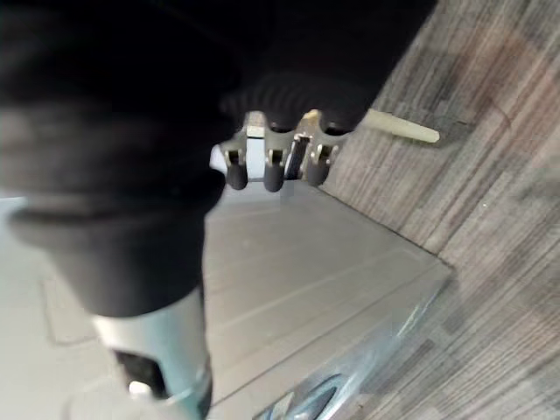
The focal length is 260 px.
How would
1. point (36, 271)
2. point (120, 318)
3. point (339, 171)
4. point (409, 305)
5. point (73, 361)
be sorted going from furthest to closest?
point (339, 171)
point (409, 305)
point (36, 271)
point (73, 361)
point (120, 318)

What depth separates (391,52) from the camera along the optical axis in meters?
0.063

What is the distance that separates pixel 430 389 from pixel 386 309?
0.468 meters

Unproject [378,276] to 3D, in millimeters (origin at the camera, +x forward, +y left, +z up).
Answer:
(526, -210, -114)

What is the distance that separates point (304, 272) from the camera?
496 mm

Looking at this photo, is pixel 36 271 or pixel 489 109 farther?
pixel 489 109

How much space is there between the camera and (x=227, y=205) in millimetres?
640

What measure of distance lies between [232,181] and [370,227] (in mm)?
588

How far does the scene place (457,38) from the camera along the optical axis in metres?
0.516

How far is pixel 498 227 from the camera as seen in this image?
0.531m

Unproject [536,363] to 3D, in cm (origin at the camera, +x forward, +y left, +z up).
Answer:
(52.1, -53.4, -29.1)

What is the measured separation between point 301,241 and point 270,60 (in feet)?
1.741

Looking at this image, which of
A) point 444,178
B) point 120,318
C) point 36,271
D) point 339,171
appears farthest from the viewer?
point 339,171

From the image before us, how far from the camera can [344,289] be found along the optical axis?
0.480 metres

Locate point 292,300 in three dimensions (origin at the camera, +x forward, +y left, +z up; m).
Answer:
(0.437, -0.033, -0.134)

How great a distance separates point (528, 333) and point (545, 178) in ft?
1.024

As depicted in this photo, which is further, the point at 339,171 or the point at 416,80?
the point at 339,171

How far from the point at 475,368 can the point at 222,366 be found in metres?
0.631

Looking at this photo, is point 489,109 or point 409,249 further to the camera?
point 409,249

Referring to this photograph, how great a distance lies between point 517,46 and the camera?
0.451 meters

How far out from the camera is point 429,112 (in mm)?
583

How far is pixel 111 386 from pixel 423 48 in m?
0.793

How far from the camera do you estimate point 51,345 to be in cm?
31.5
